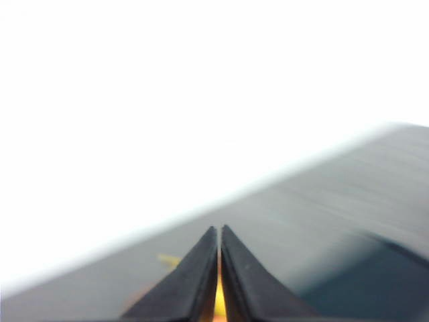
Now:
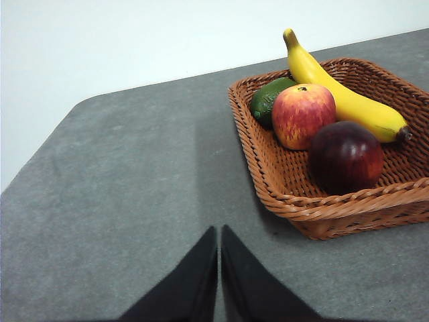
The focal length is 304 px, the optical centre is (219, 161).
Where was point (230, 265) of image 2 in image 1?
on the gripper
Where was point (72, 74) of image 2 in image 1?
out of view
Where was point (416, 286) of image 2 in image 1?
out of view
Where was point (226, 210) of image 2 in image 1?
out of view
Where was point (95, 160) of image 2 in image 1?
out of view
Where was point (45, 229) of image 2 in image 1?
out of view
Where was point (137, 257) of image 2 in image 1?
out of view
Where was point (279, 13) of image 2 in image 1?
[176, 192]
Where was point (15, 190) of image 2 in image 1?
out of view
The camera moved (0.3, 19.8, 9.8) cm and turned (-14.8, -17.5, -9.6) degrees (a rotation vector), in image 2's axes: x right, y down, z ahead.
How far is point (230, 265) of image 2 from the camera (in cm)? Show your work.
In image 1: it moves with the camera, so can't triangulate
Estimated depth ~ 9.1 cm
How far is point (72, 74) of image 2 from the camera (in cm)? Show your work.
In image 1: out of view, so can't triangulate
Estimated depth ~ 67.7 cm
